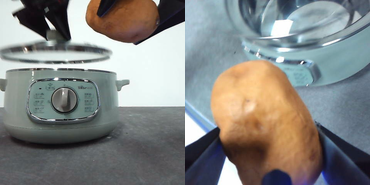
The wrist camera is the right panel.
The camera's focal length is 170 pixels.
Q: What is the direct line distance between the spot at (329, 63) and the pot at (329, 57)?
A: approximately 0.5 inches
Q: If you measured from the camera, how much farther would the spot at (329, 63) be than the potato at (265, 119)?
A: approximately 5.4 inches
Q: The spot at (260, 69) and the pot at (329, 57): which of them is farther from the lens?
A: the pot at (329, 57)
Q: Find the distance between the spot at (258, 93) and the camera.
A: approximately 3.5 inches
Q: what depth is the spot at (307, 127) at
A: approximately 3.6 inches
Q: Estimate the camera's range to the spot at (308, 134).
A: approximately 3.6 inches
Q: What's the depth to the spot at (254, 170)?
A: approximately 3.4 inches
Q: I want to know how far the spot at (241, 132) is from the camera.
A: approximately 3.4 inches
